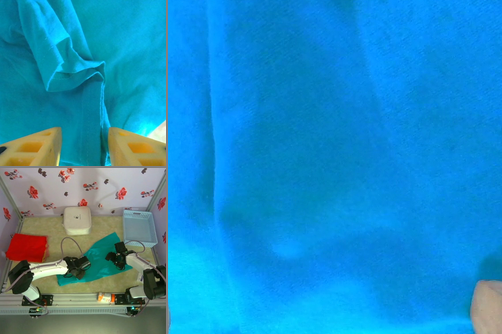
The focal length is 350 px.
Vertical direction from the gripper's centerline to the teal cloth near column 318, row 131 in wrist view: up
the teal cloth near column 318, row 131 depth along approach from the fingertips: 2 cm
